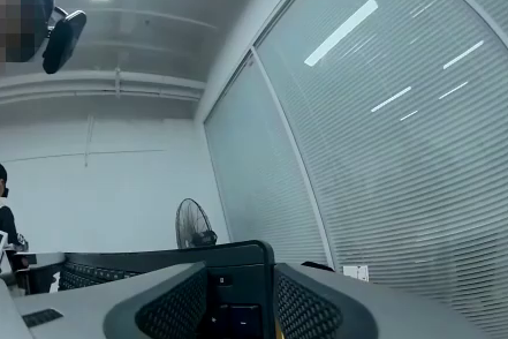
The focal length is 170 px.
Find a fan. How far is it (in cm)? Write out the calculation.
Position in the image: (194, 230)
Endpoints: (176, 224), (209, 221)
Size in the image = √((209 - 176)² + (224 - 221)²) = 33 px
Physical size ≈ 30.9 cm
Distance = focal length × physical size / size in the image = 170 × 30.9 / 33 = 159.2 cm
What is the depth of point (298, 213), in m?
1.00
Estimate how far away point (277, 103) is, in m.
1.07
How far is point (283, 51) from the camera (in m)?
0.98
